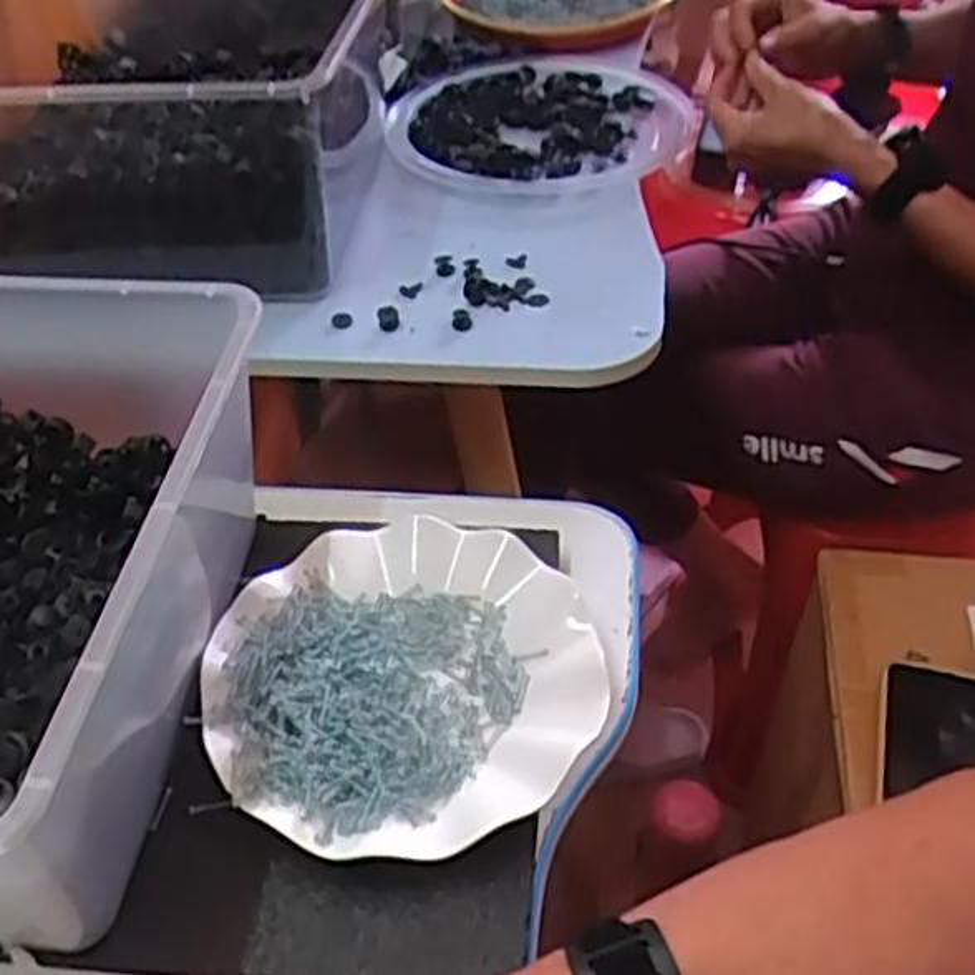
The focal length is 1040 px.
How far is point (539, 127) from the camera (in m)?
0.845
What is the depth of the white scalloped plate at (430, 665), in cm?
49.7
